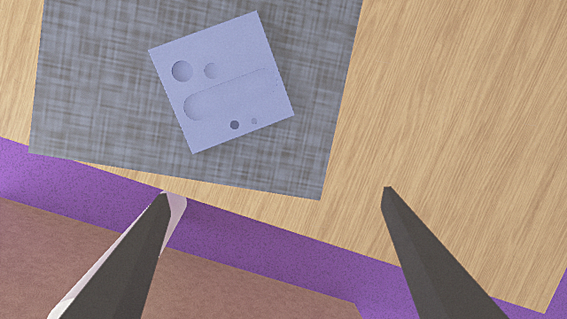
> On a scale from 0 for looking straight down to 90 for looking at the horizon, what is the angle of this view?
approx. 11°
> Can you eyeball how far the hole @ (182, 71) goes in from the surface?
approx. 0.5 centimeters
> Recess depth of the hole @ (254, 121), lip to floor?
approx. 0.3 centimeters
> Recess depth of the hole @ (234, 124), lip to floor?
approx. 0.8 centimeters
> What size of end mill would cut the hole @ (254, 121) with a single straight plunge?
approx. 0.8 centimeters
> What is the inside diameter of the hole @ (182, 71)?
approx. 2.6 centimeters
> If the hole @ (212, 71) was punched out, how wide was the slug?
approx. 2.0 centimeters
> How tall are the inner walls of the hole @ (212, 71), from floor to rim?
approx. 0.3 centimeters
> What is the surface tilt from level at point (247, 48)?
approx. 0°
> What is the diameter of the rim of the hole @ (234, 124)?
approx. 1.2 centimeters
